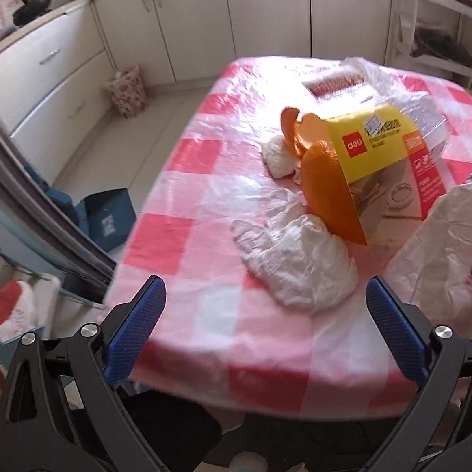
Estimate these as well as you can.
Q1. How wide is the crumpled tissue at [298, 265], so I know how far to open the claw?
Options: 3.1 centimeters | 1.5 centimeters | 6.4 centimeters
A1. 6.4 centimeters

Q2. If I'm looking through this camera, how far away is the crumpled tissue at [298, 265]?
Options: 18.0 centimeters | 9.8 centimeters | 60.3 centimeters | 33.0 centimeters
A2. 18.0 centimeters

